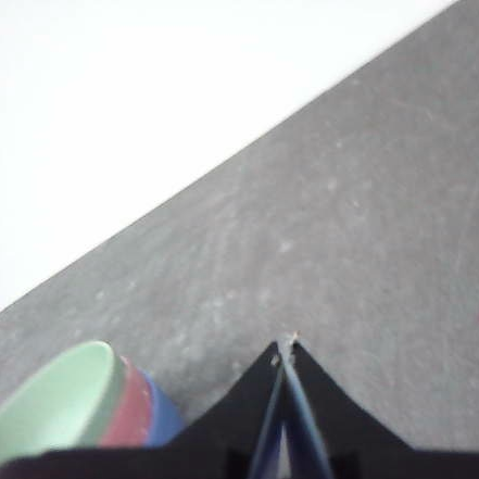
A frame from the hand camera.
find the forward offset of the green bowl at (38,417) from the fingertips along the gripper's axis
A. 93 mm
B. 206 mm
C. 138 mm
B. 206 mm

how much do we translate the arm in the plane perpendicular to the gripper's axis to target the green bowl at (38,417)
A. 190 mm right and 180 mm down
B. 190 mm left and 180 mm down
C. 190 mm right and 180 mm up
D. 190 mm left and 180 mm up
B. 190 mm left and 180 mm down

